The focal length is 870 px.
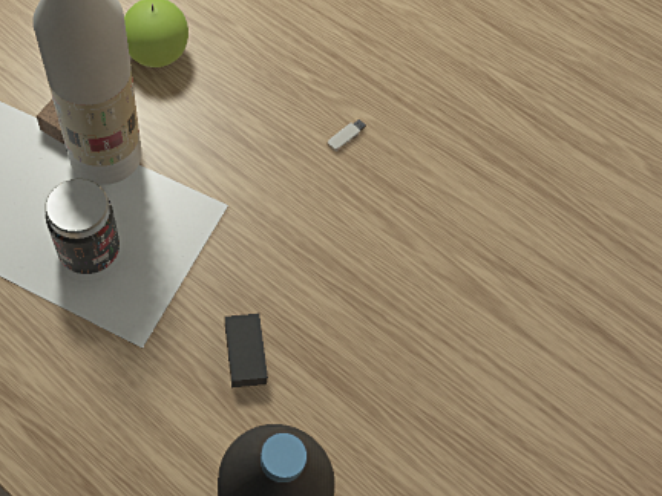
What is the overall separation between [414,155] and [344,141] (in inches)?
3.40

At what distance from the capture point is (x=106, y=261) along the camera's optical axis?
0.94m

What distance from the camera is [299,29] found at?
1.15 m

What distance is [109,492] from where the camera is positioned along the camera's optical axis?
0.85m

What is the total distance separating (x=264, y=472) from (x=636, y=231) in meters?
0.64

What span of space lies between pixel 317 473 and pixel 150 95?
614 millimetres

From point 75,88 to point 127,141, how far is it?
0.12 m

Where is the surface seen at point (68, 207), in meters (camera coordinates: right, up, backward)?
(-0.272, 0.043, -0.881)

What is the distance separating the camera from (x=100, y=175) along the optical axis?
99.2 cm

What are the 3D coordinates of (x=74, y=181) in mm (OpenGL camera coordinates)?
(-269, 71, -896)

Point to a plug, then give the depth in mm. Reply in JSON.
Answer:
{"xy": [345, 135], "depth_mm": 1074}

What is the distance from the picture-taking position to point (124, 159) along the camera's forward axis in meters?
0.99

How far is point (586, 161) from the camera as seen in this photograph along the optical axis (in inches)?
43.49

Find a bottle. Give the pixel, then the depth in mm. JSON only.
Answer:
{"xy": [88, 69], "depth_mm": 827}

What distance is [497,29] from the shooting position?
1.19 m

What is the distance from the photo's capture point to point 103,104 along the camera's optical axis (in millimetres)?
881
